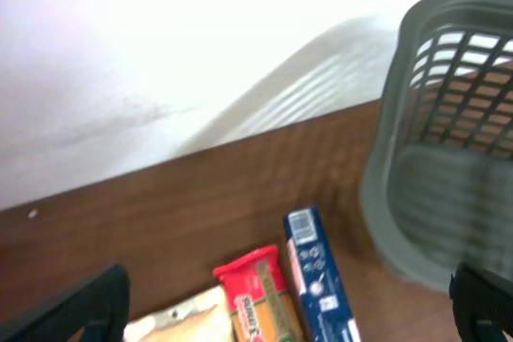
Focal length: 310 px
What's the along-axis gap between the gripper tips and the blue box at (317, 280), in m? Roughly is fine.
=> 0.23 m
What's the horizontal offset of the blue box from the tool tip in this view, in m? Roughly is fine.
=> right: 0.02 m
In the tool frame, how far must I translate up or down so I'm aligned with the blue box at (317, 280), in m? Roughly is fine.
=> down: 0.23 m
